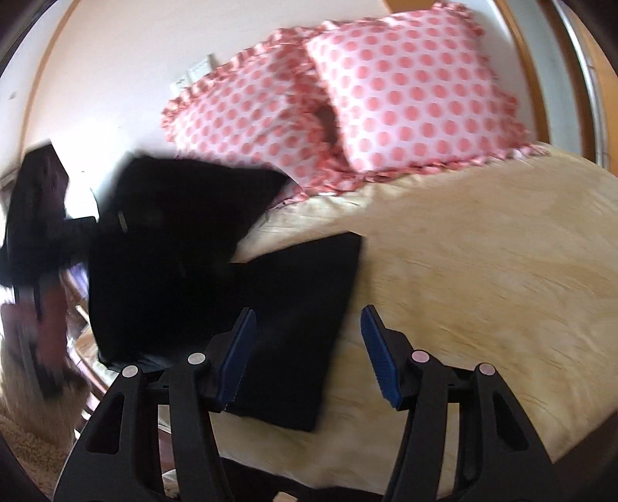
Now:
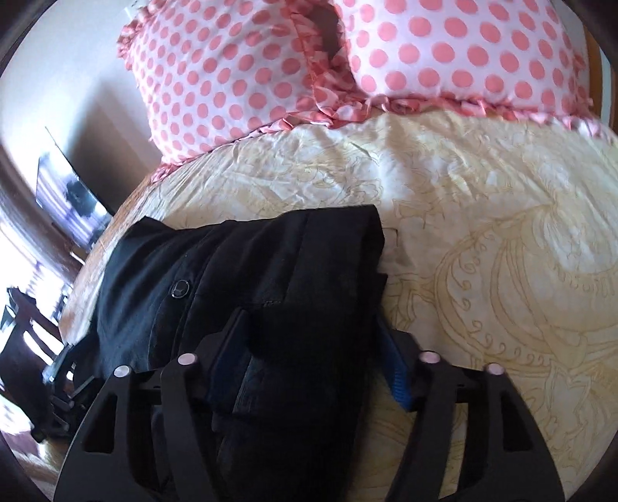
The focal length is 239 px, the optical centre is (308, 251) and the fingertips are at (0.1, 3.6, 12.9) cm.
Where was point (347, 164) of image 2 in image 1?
[347, 214]
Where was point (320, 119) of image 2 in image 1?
[327, 191]
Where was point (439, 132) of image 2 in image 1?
[407, 188]
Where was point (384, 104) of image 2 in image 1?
[371, 177]
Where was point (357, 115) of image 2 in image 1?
[352, 186]
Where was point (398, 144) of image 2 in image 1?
[379, 199]
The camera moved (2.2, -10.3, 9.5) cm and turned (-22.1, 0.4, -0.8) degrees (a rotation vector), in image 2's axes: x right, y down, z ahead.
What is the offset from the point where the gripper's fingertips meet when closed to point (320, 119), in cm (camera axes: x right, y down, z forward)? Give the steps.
In image 1: (327, 191)
Lens distortion: too large to triangulate
Estimated depth: about 27.7 cm
Right of the camera: about 1.6 cm
Down from the camera: about -17.1 cm
From the fingertips = (right, down, depth) - fingertips = (1.6, -17.1, 27.7) - (0.1, 3.6, 12.9) = (1.5, -20.7, 14.8) cm
If I closed now, would that point be between the fingertips? no
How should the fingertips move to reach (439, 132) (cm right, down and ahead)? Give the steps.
In image 1: (407, 188)
Lens distortion: too large to triangulate
Estimated depth: about 19.8 cm
Right of the camera: about 13.7 cm
Down from the camera: about -12.4 cm
From the fingertips = (right, down, depth) - fingertips = (13.7, -12.4, 19.8) - (0.1, 3.6, 12.9) = (13.6, -16.0, 6.9) cm
If I closed now, would that point be between the fingertips? no
